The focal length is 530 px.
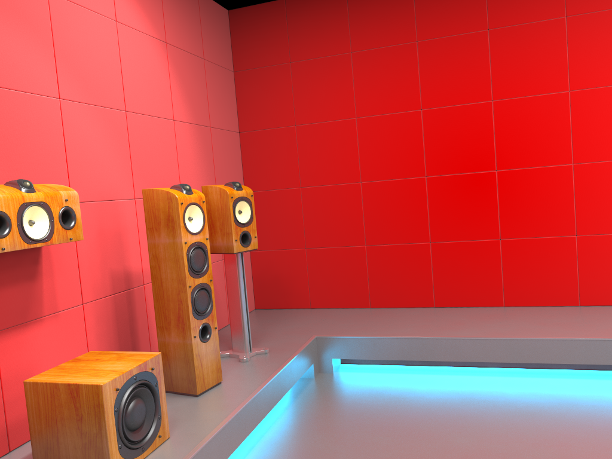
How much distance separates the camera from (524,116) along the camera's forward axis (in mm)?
3739

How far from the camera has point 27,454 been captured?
214 cm

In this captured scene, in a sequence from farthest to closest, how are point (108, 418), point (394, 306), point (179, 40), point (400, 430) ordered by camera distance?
point (394, 306)
point (179, 40)
point (400, 430)
point (108, 418)

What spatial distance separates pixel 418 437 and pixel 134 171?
2088mm

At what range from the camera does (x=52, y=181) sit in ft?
8.08

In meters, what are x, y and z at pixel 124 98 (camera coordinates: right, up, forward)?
(-1.03, 0.74, 3.00)

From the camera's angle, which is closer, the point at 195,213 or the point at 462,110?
the point at 195,213

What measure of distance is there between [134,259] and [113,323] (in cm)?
38

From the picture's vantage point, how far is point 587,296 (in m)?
3.72

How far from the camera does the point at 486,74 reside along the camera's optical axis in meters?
3.79

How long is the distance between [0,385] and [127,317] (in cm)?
83

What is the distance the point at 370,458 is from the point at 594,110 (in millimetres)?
2770

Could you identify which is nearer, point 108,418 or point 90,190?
point 108,418

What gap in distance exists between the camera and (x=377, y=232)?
414 centimetres

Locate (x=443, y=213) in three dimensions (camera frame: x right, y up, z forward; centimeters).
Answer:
(103, 12, 397)

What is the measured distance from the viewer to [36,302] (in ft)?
7.66

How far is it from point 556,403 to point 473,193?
5.30 ft

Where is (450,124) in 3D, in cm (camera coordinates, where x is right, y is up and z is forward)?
(106, 77, 390)

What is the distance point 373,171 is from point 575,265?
1584 millimetres

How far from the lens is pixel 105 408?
183 centimetres

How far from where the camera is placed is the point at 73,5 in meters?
2.66

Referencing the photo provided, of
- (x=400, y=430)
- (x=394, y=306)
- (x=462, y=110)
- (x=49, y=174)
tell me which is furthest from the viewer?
(x=394, y=306)

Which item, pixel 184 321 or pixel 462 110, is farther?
pixel 462 110
